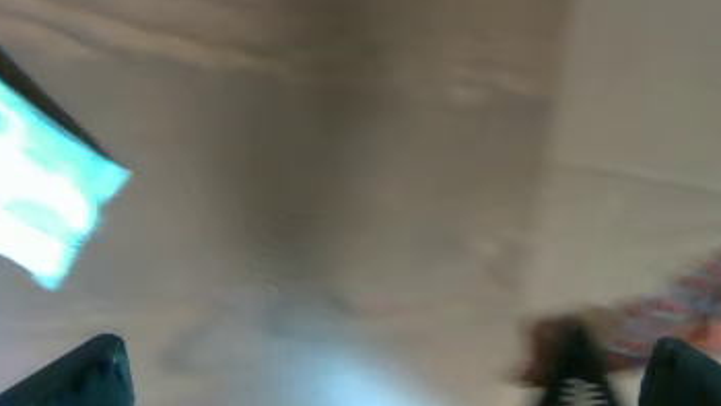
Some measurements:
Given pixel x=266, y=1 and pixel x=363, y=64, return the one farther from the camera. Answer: pixel x=363, y=64
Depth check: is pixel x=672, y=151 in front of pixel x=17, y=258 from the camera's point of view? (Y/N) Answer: N
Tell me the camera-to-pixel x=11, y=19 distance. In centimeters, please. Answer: 36.5
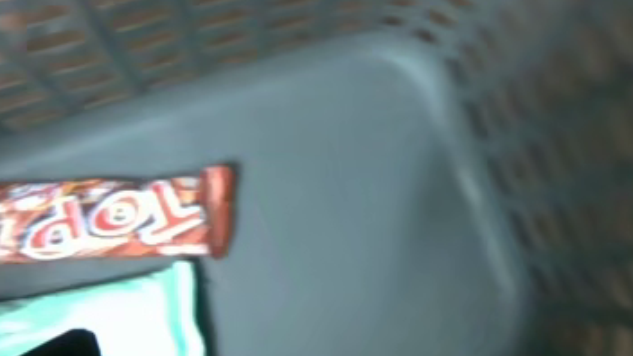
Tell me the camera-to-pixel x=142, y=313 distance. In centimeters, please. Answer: 33.0
